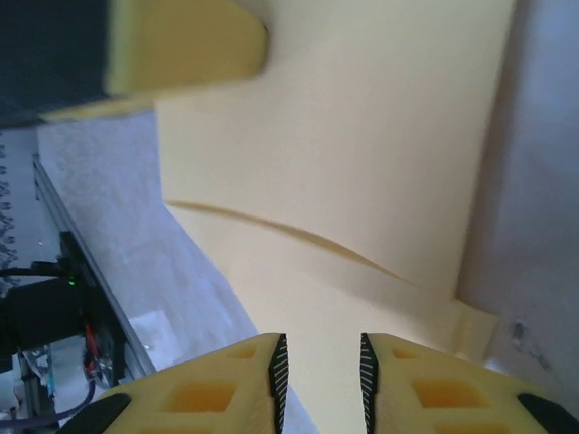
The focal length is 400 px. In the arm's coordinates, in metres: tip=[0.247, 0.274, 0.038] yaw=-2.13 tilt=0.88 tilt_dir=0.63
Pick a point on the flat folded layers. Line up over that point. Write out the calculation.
Flat folded layers: pixel (342, 158)
Where the gripper would land: (401, 315)
Offset right in the picture ~ -0.023 m
Offset up in the picture ~ 0.044 m
Picture right, in the arm's axes = (cos(yaw), sin(yaw)) = (cos(-2.13), sin(-2.13)) = (-0.531, -0.848)
Picture up, in the arm's axes = (-sin(yaw), cos(yaw)) = (0.848, -0.531)
Move = offset right * picture right + offset up * picture up = -0.023 * (-0.531, -0.848) + 0.044 * (0.848, -0.531) = (0.050, -0.004) m
Goal = tip + move = (0.247, 0.274) + (0.050, -0.004) = (0.297, 0.270) m
Distance to move = sqrt(0.050**2 + (-0.004)**2) = 0.050 m
Lined up already (within 0.02 m)? 0.050 >= 0.02, so no
